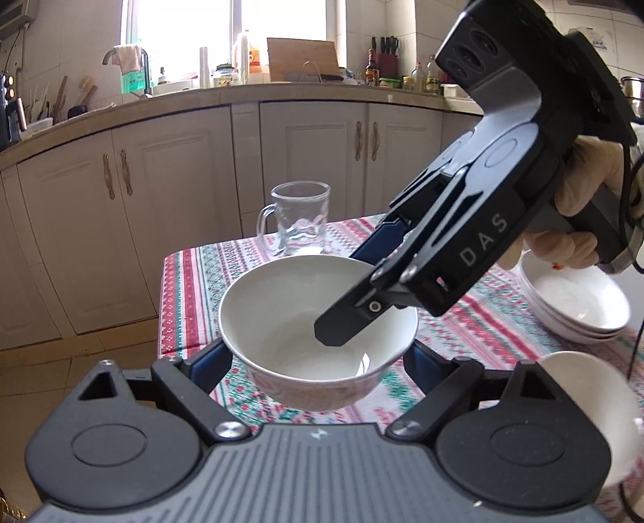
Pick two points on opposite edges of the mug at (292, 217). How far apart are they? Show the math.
Actual size ≈ 9.1 cm
Edges: (259, 215), (326, 221)
Size in the image = sqrt((326 - 259)^2 + (221 - 215)^2) = 67 px
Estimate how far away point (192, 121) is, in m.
0.741
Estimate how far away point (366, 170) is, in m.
1.057
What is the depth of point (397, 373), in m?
0.248
